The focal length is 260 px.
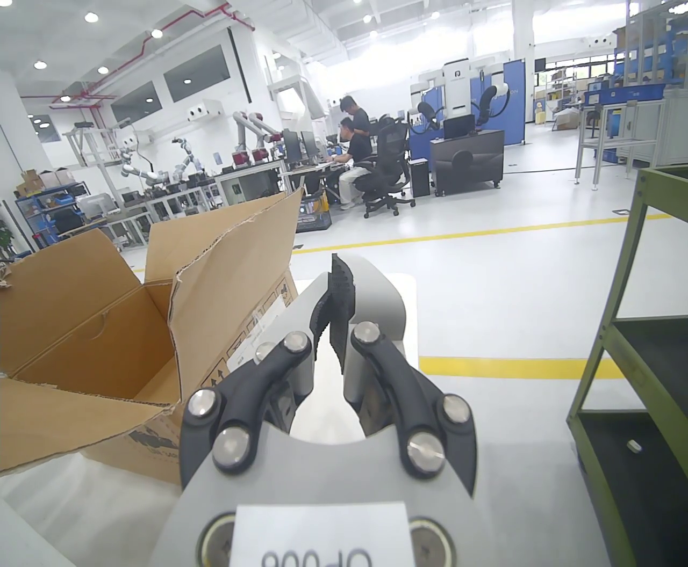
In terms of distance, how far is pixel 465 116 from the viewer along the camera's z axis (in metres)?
2.874

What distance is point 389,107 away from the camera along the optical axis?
5587 mm

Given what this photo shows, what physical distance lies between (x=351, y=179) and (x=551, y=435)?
9.687 ft

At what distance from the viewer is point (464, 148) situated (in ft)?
9.809

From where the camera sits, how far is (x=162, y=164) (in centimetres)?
552.9

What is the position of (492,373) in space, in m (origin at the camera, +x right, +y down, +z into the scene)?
(0.649, 0.384, 1.005)

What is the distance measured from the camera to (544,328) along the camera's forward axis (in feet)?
3.695

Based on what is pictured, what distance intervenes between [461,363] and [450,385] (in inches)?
5.13

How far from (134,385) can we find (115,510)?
8.04 inches

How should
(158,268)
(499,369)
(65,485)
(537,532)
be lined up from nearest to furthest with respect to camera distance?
(65,485), (158,268), (537,532), (499,369)

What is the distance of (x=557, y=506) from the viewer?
2.027 feet

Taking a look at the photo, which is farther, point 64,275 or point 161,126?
point 161,126

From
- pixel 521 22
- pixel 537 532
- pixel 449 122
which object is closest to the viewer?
pixel 537 532

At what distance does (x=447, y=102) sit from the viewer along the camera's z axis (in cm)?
280.5

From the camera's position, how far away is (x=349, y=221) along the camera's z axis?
2945mm

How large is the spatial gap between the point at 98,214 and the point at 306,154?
147.91 inches

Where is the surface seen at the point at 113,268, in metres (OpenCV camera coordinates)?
(-0.377, -0.017, 0.439)

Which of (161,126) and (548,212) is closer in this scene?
(548,212)

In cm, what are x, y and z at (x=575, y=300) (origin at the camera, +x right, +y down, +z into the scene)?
(124.5, 11.2, 122.1)

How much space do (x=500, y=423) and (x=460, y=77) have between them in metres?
3.332

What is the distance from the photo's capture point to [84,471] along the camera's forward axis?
1.104ft

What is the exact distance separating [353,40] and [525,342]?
7.156m

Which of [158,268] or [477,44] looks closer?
[158,268]
